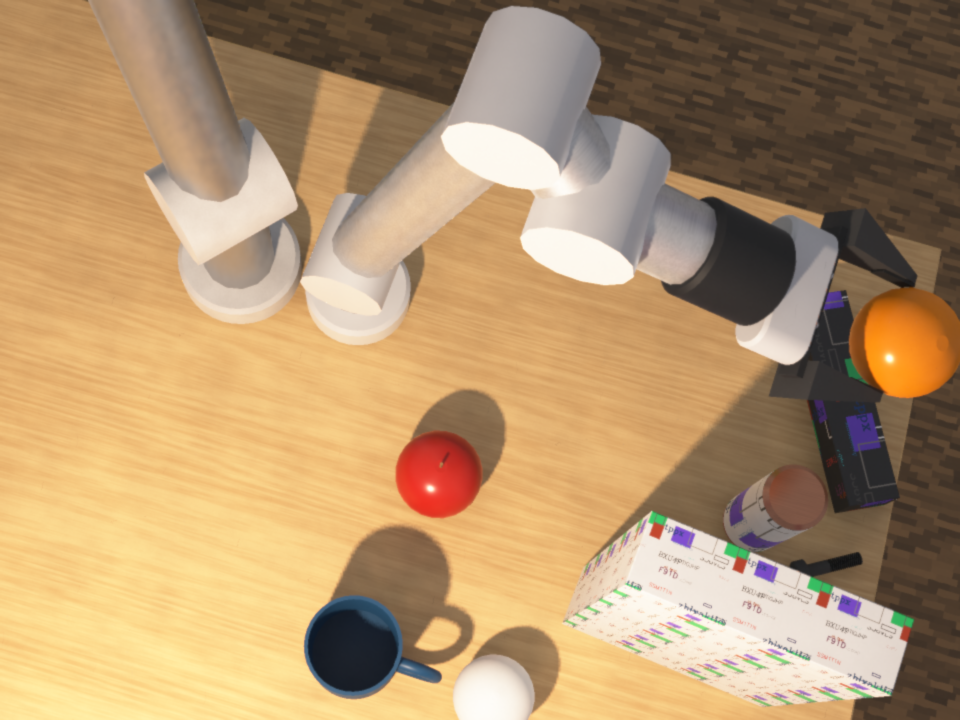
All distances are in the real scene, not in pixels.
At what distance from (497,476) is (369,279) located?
22.4cm

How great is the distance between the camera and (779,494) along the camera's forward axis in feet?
3.481

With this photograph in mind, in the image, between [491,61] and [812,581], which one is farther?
[812,581]

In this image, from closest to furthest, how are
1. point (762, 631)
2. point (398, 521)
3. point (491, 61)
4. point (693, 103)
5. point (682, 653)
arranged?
point (491, 61) < point (762, 631) < point (682, 653) < point (398, 521) < point (693, 103)

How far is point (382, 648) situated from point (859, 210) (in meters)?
0.539

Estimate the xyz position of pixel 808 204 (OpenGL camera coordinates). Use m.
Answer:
(0.554, 0.262, -2.266)

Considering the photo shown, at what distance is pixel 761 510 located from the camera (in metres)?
1.072

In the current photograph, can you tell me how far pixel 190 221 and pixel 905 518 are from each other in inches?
58.26

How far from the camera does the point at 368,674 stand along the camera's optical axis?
3.692 feet

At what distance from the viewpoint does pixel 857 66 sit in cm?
234.6

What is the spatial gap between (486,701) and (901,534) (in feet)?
4.086

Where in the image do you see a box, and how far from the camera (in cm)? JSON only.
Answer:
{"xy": [848, 423], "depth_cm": 118.1}

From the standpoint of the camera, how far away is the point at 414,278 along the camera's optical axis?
4.029 ft

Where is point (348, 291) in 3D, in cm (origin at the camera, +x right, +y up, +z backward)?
(-10.6, 5.5, -108.4)

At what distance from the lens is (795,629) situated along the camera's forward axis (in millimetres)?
868

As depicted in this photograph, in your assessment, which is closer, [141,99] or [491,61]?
[491,61]

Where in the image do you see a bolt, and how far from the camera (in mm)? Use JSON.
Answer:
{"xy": [827, 564], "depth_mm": 1168}

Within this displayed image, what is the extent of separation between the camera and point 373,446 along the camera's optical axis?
1183 mm

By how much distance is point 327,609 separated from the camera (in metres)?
1.060
